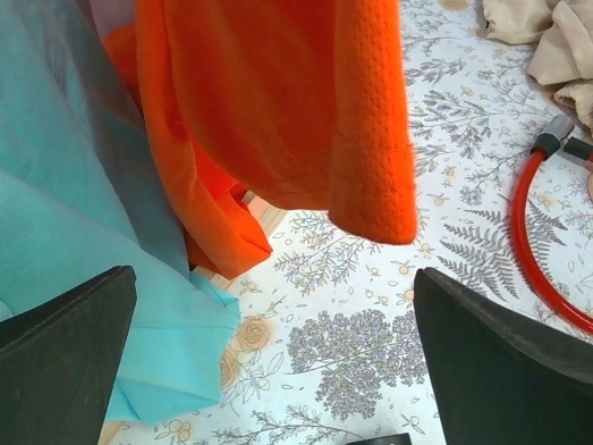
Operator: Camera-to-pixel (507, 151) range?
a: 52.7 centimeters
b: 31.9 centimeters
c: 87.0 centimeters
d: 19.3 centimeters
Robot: a
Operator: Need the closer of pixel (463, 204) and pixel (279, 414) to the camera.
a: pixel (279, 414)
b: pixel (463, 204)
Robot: a
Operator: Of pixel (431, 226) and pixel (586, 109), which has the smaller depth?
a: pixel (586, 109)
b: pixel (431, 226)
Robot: b
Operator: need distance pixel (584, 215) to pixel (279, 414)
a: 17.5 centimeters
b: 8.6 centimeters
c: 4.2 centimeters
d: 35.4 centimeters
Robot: d
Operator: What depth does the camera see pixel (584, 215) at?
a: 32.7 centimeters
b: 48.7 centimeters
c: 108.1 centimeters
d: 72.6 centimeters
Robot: b
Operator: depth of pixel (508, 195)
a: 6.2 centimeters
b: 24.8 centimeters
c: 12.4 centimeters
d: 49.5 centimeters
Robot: d
